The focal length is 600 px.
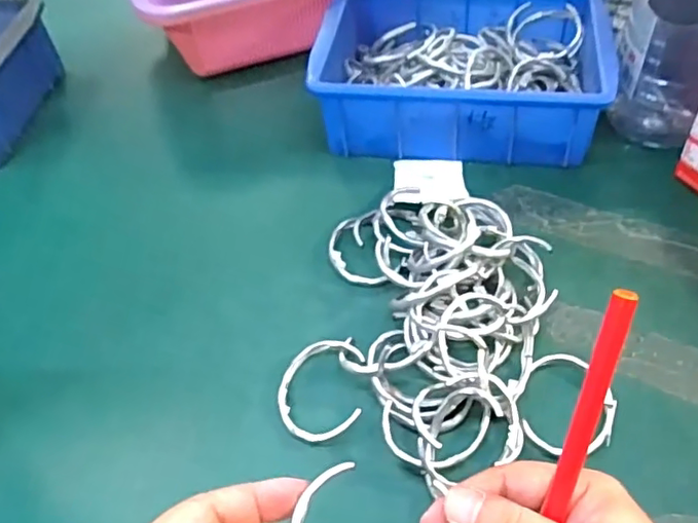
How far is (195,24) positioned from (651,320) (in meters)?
0.47

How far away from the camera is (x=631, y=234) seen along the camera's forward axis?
43.8 centimetres

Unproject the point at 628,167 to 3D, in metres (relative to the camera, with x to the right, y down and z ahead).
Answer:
(0.238, -0.079, 0.489)

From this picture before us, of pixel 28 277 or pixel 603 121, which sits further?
pixel 603 121

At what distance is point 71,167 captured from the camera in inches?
22.64

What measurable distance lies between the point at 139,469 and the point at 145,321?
0.12m

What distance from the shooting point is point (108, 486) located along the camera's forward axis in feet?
1.17

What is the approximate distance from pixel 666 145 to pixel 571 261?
170 mm

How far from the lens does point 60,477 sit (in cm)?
36.2

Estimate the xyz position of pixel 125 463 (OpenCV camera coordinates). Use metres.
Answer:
(-0.131, 0.122, 0.367)

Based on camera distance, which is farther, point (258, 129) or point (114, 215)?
point (258, 129)

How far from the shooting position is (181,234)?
1.667ft

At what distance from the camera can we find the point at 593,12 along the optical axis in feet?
1.71

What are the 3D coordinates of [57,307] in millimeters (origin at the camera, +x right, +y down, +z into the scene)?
(-205, 35, 454)

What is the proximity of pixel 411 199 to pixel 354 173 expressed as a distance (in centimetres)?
7.5

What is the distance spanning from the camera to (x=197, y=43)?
0.59 m

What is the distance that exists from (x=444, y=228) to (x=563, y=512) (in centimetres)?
25.8

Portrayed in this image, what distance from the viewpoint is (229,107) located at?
2.006ft

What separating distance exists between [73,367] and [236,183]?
0.21 metres

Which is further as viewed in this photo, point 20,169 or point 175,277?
point 20,169

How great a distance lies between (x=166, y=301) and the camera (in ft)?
1.50

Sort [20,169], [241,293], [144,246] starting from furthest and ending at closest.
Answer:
1. [20,169]
2. [144,246]
3. [241,293]

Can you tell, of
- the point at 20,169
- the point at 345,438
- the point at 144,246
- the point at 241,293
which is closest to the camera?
the point at 345,438
